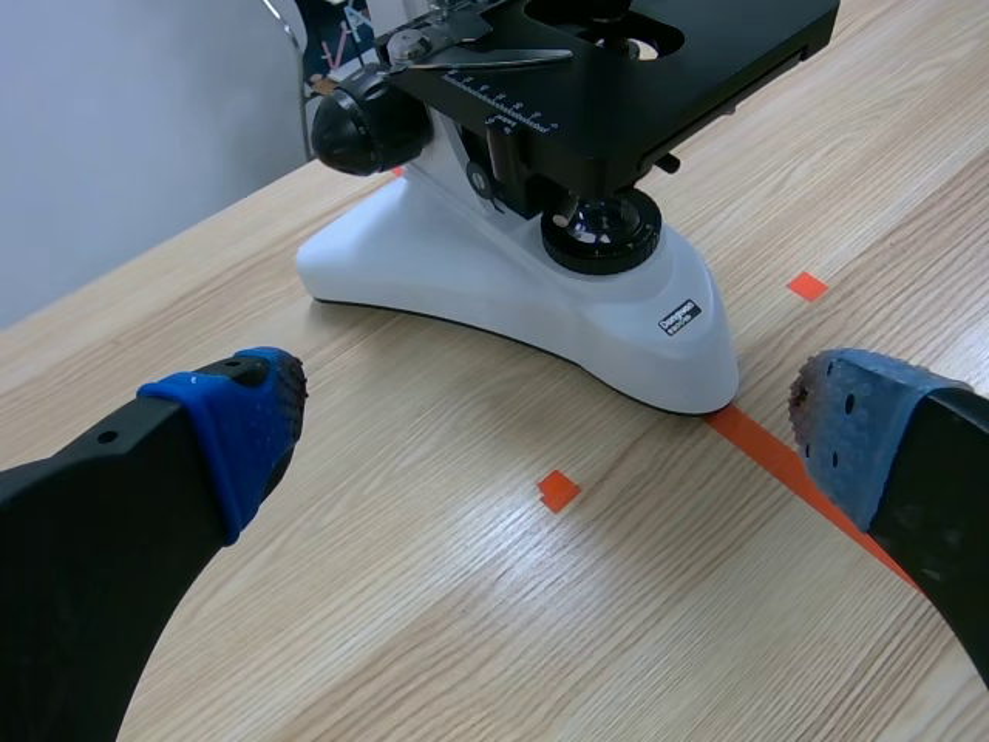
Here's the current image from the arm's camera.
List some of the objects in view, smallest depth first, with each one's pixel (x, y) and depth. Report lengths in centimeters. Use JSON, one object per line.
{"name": "white and black microscope", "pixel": [524, 133], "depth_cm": 21.9}
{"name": "orange tape", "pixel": [779, 459], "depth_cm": 32.2}
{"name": "orange tape", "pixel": [558, 490], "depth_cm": 32.9}
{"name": "orange tape", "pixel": [807, 286], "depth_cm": 38.9}

